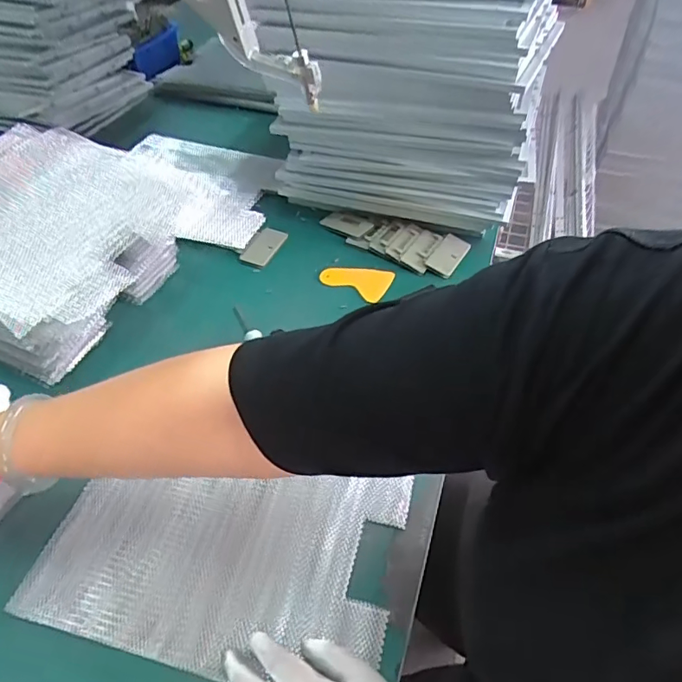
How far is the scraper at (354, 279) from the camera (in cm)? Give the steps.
Endpoints: (318, 278), (390, 286)
True size ≈ 10.8 cm
Size in the image = sqrt((390 - 318)^2 + (286 - 278)^2) = 72 px
Focal length ≈ 510 px
Depth = focal length * true size / size in the image = 510 * 10.8 / 72 = 76.5 cm
